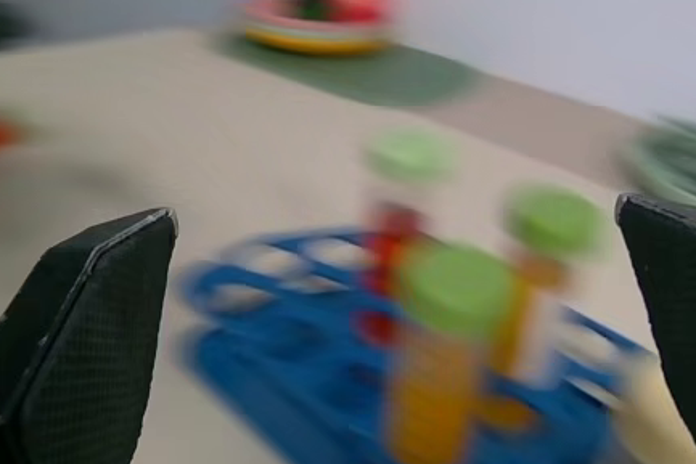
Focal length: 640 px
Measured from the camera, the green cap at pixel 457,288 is 18.6 centimeters away.
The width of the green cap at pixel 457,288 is 3.3 centimeters.
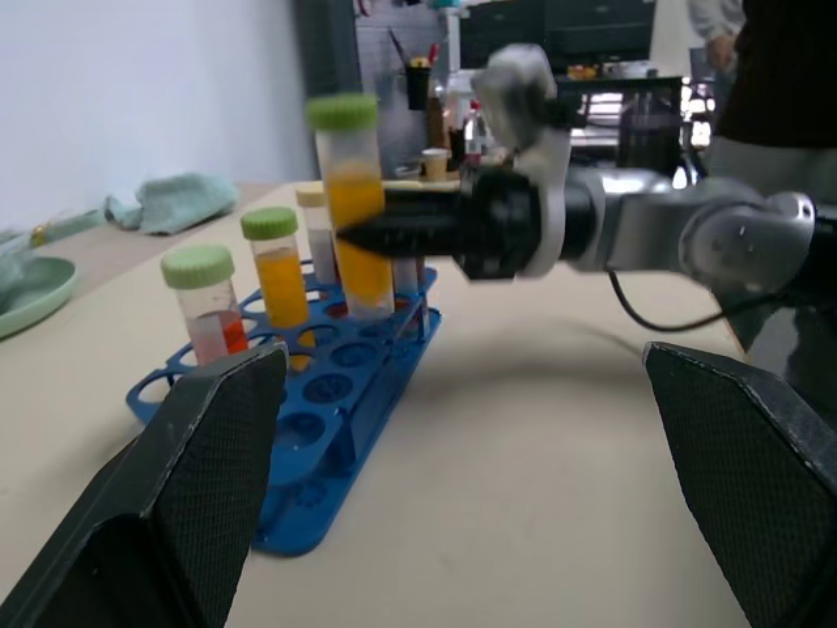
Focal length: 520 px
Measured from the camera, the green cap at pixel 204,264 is 25.6 centimeters away.
